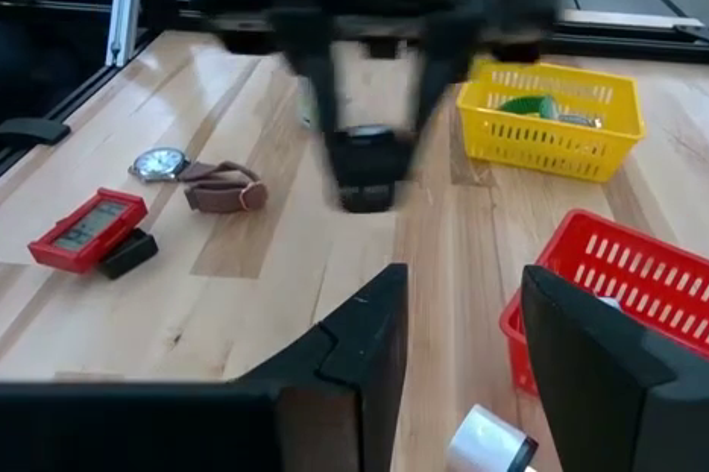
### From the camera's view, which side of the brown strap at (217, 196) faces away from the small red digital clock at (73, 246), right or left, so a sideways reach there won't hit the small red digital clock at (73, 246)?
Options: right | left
right

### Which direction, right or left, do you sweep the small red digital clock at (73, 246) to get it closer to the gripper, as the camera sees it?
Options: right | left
right

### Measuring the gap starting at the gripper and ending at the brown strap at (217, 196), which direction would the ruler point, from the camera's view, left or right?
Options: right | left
left

